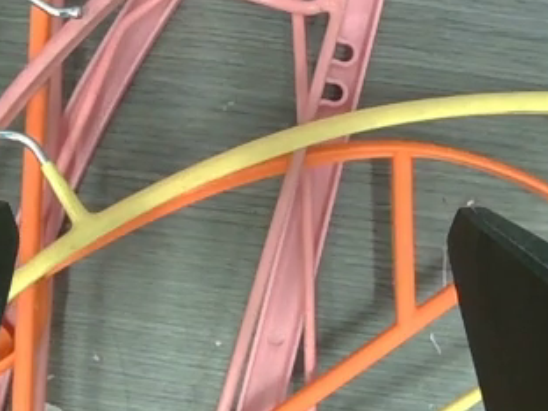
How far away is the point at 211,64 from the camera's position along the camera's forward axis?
27.4 centimetres

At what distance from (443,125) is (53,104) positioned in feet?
0.45

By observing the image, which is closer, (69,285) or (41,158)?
(41,158)

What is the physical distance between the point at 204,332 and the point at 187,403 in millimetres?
26

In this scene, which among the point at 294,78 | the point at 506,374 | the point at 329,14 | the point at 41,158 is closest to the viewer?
the point at 506,374

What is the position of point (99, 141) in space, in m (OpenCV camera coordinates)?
(-0.064, -0.024, 0.274)

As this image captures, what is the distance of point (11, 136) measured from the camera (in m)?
0.22

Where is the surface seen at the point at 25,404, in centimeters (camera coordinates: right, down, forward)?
(-8.2, 6.5, 25.3)

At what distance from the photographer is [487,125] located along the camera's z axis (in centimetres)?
27.3

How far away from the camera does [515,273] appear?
0.12 metres

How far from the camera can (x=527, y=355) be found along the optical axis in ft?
0.38

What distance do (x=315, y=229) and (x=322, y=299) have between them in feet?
0.08

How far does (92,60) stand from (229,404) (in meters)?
0.13

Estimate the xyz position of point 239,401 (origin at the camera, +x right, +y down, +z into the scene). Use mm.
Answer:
(-12, 68, 275)

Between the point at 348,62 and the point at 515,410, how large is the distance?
0.550 ft

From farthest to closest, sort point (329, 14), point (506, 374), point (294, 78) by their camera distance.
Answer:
1. point (294, 78)
2. point (329, 14)
3. point (506, 374)

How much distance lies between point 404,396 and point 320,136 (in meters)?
0.10

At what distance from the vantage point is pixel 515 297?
120mm

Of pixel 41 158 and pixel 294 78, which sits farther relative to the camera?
pixel 294 78

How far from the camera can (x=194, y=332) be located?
0.28 m

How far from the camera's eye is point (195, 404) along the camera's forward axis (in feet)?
0.92

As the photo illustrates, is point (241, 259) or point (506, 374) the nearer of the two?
point (506, 374)

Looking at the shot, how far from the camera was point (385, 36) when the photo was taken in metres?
0.27
